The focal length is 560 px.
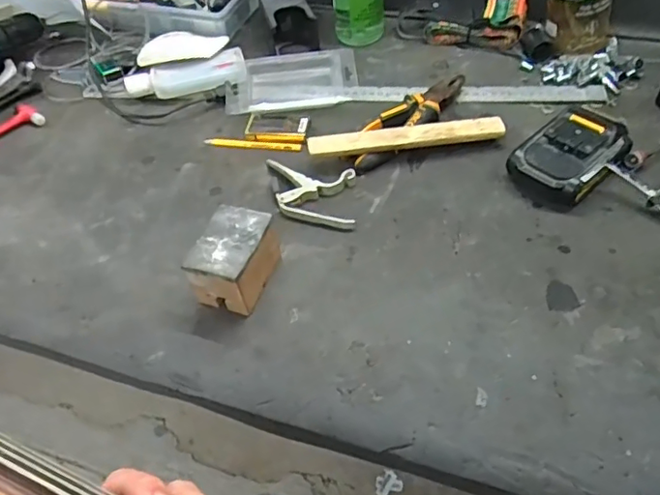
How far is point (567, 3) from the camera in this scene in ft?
2.107

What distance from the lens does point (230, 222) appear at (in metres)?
0.476

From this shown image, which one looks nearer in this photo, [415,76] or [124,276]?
[124,276]

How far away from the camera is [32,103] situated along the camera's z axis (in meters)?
0.707

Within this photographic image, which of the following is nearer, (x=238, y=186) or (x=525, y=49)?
(x=238, y=186)

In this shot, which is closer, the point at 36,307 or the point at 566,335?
the point at 566,335

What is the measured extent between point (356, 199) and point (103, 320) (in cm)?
25.9

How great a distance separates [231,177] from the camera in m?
0.595

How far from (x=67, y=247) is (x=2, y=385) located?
36.97 inches

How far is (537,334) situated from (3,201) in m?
0.548

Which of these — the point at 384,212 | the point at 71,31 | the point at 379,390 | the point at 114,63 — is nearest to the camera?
the point at 379,390

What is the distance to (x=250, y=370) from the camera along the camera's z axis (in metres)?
0.448

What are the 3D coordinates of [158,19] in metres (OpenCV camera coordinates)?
(-0.239, -0.317, 0.783)

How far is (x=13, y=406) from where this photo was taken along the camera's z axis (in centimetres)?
125.5

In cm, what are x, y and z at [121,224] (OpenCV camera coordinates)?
(-20.9, -2.3, 56.3)

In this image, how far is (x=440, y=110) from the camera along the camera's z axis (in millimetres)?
618

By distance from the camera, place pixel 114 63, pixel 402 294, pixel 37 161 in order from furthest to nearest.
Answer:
1. pixel 114 63
2. pixel 37 161
3. pixel 402 294

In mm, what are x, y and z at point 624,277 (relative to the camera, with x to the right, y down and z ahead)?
(246, 25, 469)

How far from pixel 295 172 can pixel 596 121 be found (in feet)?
0.971

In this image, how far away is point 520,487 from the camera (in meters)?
0.374

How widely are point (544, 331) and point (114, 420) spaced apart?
1060mm

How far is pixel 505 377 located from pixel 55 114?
60.2 centimetres

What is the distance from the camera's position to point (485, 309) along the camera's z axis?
467 mm
